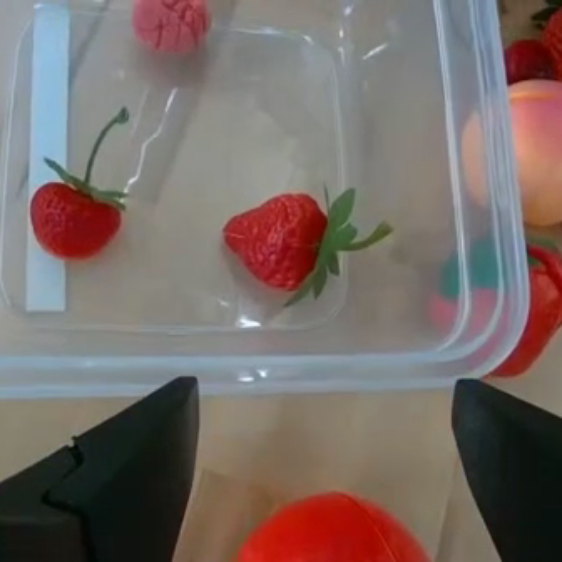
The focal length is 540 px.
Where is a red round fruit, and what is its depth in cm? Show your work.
Pixel: (325, 552)
Opposite edges: (241, 546), (420, 546)
Apparent size = 420 - 241 = 179 px
Physical size: about 5.0 cm
Depth = focal length * physical size / apparent size = 540 * 5.0 / 179 = 15.1 cm
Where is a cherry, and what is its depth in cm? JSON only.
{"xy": [76, 219], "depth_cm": 16.7}
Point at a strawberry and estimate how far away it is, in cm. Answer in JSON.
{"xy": [283, 238], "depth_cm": 17.2}
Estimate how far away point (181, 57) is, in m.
0.205
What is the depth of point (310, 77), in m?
0.215
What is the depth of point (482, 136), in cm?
14.7
